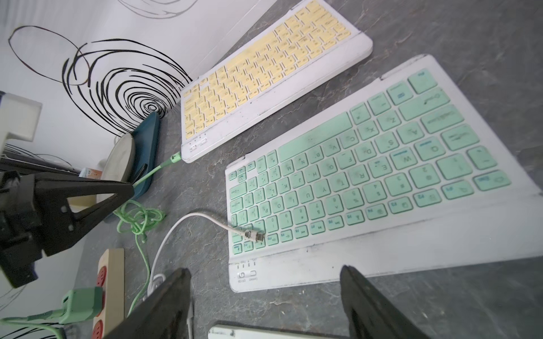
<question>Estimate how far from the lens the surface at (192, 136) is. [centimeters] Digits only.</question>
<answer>25.1</answer>
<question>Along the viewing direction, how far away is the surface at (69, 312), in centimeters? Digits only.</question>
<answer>28.8</answer>
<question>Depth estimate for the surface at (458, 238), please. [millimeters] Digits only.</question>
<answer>121</answer>
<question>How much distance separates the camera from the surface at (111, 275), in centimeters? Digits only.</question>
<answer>36.1</answer>
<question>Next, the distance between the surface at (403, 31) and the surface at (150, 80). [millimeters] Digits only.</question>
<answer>500</answer>
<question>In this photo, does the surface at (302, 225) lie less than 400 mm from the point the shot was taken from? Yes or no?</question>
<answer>yes</answer>
